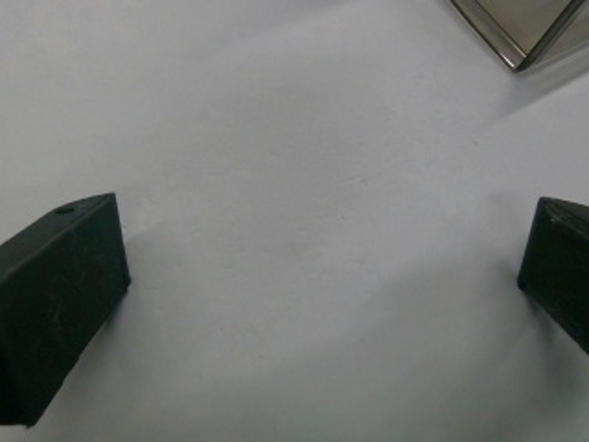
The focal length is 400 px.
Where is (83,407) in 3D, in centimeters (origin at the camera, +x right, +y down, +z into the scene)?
(-4.3, 3.8, 8.1)

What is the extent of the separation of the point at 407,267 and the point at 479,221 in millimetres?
23

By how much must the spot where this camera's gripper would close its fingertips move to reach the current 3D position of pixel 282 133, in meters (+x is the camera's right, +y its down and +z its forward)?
(-0.009, -0.019, 0.001)

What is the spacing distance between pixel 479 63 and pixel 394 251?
0.070 meters

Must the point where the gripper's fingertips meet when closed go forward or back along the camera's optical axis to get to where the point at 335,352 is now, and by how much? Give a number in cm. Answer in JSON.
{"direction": "back", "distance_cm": 2.0}

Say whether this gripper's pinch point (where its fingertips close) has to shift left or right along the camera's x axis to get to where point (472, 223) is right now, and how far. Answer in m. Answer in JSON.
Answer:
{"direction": "right", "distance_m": 0.039}

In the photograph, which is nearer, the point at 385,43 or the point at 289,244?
the point at 289,244

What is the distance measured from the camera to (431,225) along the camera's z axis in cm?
10.0

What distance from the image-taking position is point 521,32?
127 millimetres

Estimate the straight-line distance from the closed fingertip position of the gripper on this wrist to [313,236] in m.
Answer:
0.013

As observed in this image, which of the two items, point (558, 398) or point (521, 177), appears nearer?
point (558, 398)

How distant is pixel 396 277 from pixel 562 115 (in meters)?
0.073

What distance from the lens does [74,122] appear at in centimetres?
10.8

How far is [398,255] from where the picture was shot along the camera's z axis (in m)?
0.096

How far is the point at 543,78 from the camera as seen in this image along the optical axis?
4.76 inches

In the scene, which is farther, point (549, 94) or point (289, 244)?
point (549, 94)

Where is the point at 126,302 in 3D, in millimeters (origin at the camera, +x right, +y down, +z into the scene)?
(-38, 18, 90)

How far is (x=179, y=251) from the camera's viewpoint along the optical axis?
9.5cm

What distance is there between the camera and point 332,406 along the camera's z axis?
0.272ft

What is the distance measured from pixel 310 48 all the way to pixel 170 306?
8.5cm

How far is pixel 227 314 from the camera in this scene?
0.089 metres

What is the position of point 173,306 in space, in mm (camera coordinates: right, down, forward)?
(-27, 19, 90)

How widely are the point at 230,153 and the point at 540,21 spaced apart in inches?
4.36

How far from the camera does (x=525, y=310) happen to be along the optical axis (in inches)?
3.64
